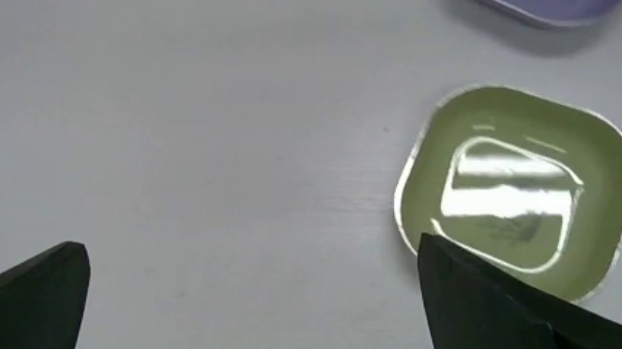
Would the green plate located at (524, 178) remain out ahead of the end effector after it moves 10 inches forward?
no
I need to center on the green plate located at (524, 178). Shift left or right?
right
